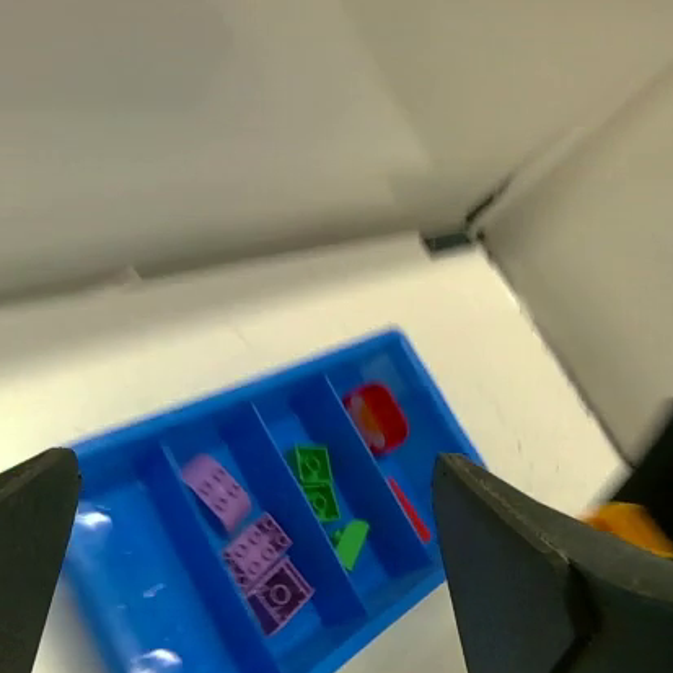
Find: distance between gripper tips and the purple brick near (277, 598). In centimetres, please. A rough figure will do. Tell me briefly. -> The distance separating the purple brick near (277, 598) from the fingertips is 34cm.
State whether the purple lego near (206, 476) appears left or right of the gripper. Tell me briefly. -> Aligning the TCP with the purple lego near (206, 476) requires a shift to the left.
What is the projected distance from the fingertips to the purple lego near (206, 476) along the approach direction? In centimetres, please. A rough figure will do. Tell me briefly. -> The gripper's remaining advance to be level with the purple lego near (206, 476) is 18cm.
